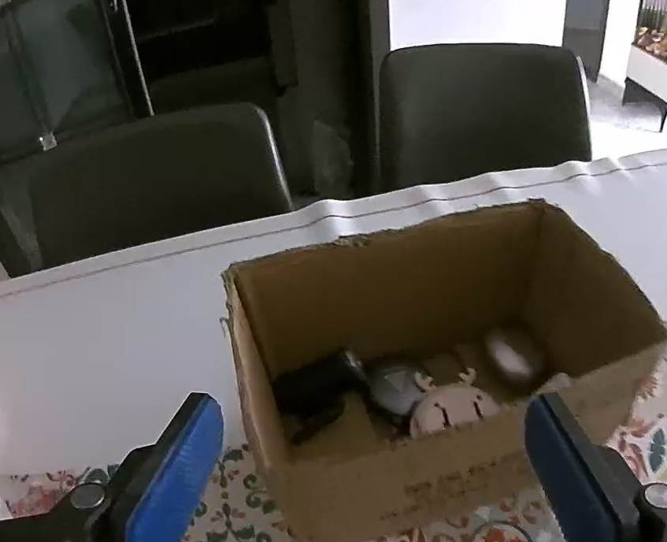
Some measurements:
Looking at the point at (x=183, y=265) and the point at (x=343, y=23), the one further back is the point at (x=343, y=23).
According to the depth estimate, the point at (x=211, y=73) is 64 in from the camera.
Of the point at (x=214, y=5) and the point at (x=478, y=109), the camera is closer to the point at (x=478, y=109).
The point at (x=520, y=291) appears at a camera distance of 15 in.
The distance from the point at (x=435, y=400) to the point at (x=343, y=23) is 54 in.
